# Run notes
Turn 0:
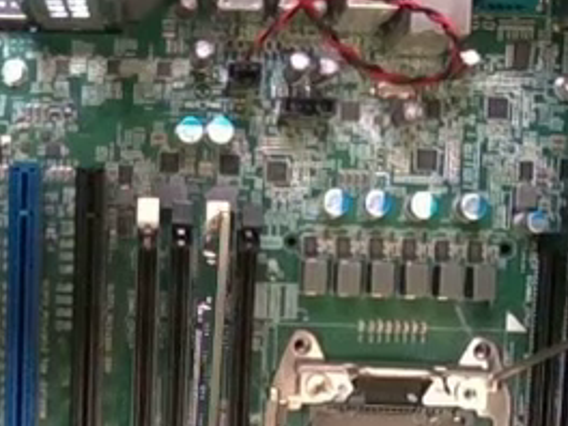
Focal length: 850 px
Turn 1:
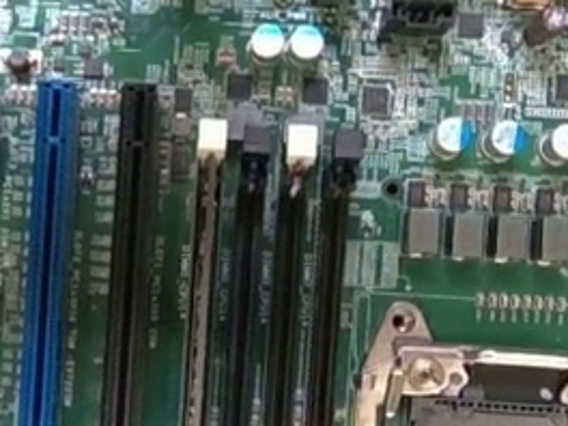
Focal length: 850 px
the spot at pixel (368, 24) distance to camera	22.5cm
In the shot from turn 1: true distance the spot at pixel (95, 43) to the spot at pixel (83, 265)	5.6cm
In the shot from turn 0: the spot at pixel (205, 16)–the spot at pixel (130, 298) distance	9.1cm
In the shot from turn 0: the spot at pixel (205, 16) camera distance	27.3cm
